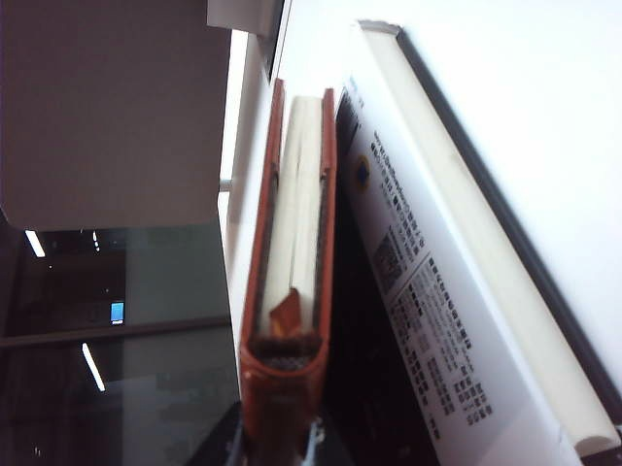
> How far is the printed black book at (x=428, y=292) displaced sideways from the gripper fingers, in cm? Round it. Answer in JSON. Count right as positive.
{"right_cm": 4}
> Work out how far the printed black book at (x=428, y=292) is from the camera's viewpoint. I need it in cm. Round it. Answer in JSON.
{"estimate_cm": 14}
